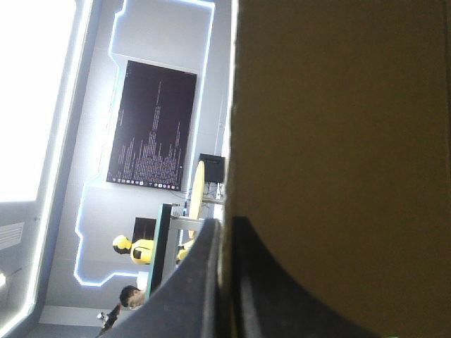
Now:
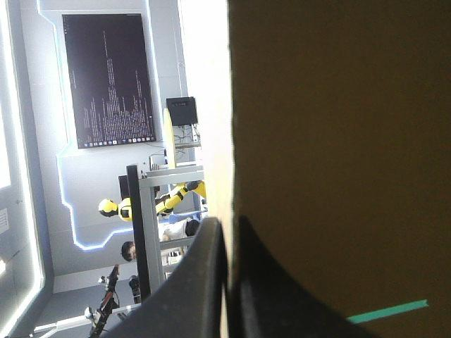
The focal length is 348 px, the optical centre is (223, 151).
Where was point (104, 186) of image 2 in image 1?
[119, 224]
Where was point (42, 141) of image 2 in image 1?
[76, 167]
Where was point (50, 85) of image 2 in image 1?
[99, 118]
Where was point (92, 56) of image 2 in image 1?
[144, 101]
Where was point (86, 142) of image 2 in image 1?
[115, 177]
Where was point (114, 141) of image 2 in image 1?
[141, 182]
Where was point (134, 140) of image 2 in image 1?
[159, 185]
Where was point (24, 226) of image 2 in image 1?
[33, 245]
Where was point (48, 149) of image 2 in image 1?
[78, 176]
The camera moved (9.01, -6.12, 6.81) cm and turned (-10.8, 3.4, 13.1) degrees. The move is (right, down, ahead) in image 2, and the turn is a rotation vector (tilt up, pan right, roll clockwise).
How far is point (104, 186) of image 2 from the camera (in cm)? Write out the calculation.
Same point in image 1: (119, 224)
Lens distortion: small
With the camera's turn undone = (119, 224) rotated by (10.8, -3.4, -13.1) degrees = (111, 182)
Shift in x = 111 − 104 = 7 px, too small to triangulate
Estimated depth ≈ 555.8 cm
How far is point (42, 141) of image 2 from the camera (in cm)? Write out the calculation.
Same point in image 1: (76, 167)
Lens distortion: small
With the camera's turn undone = (76, 167) rotated by (10.8, -3.4, -13.1) degrees = (51, 138)
Shift in x = 51 − 42 = 9 px, too small to triangulate
Estimated depth ≈ 535.6 cm
